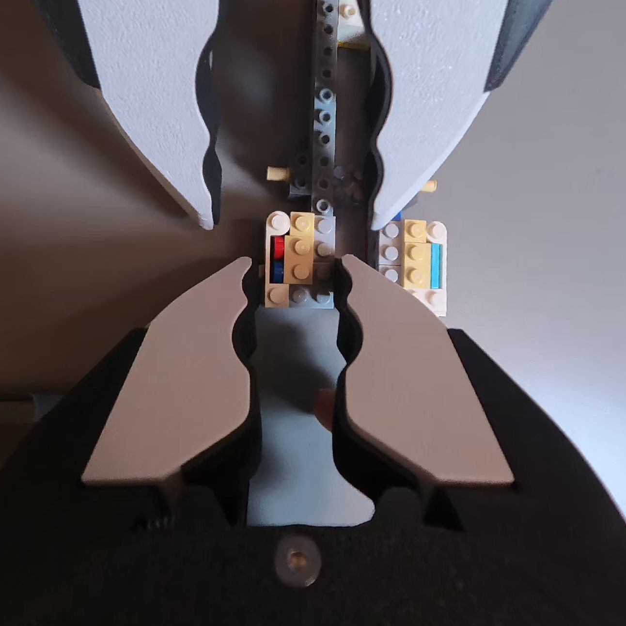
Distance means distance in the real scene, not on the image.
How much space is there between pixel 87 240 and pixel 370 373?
0.371 feet

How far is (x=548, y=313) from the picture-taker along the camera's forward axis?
0.170 meters

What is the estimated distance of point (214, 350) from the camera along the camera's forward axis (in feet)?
0.288

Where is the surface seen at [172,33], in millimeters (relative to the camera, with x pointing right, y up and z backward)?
(-28, 56, -73)

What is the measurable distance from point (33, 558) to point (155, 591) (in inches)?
0.79

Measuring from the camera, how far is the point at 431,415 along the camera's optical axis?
0.247ft

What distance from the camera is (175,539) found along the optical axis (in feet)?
0.174

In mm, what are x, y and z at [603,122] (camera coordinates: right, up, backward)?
(129, 86, -173)

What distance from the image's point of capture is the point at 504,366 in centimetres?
16.6

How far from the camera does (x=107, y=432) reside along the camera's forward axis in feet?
0.230

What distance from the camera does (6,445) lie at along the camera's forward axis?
0.123 metres

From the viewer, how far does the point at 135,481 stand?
6.3cm

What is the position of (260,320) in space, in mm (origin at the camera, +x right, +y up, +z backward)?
(-20, -2, -147)

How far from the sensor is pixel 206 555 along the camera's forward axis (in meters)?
0.052

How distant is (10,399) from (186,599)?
0.113 metres
